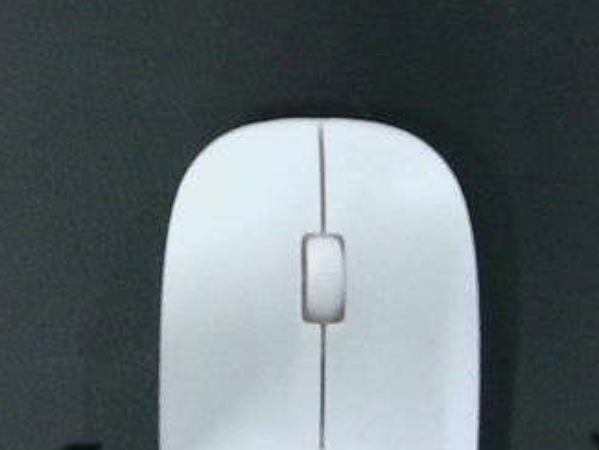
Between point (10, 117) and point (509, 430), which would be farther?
point (509, 430)

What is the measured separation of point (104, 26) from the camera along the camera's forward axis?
0.533 feet

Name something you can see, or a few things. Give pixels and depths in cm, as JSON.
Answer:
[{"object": "mouse", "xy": [319, 342], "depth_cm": 15.5}]

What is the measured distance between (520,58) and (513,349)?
6.0 cm

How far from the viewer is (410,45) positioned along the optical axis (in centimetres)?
16.7

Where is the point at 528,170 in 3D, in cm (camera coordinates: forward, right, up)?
(17.4, 4.6, 1.1)

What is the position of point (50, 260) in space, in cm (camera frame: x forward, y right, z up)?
(17.2, -5.0, -0.7)

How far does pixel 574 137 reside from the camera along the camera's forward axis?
173 mm

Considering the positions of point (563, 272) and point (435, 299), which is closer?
point (435, 299)

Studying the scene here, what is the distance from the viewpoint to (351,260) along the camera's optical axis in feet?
0.503

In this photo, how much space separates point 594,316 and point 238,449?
7.9cm

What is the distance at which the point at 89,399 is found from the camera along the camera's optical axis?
0.589 ft

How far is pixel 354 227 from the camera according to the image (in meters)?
0.153

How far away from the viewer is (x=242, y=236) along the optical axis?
15.3 cm

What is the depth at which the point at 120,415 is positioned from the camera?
18.1cm

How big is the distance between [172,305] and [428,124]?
0.062 metres

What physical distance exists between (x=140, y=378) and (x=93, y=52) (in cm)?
6.7
